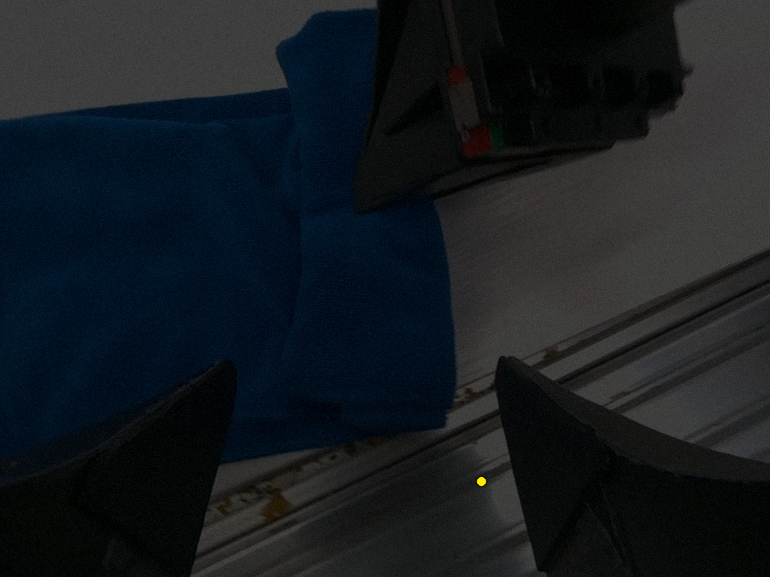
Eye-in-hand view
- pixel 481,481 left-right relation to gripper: right
